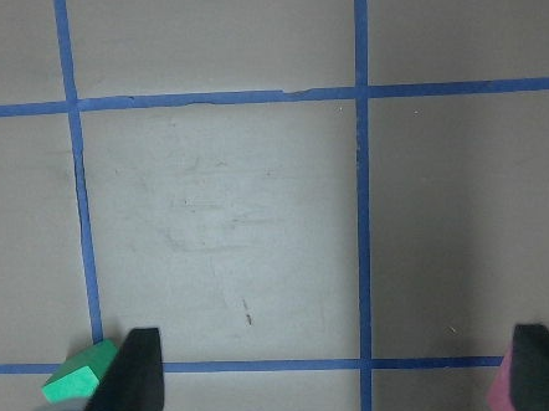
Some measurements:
Prompt: Based on this camera view, which vertical direction (down or up) decreases the gripper's distance from the pink cube at <498, 399>?
[A] down [B] up
Response: [A] down

Prompt: Moving the pink cube at <498, 399> horizontally to reach the green cube at <78, 376>: right or left?
[A] right [B] left
Response: [B] left

Prompt: Would advancing the gripper 200 mm along its pointing direction carry the fingertips beyond the point level with the pink cube at <498, 399>?
[A] No [B] Yes
Response: [A] No

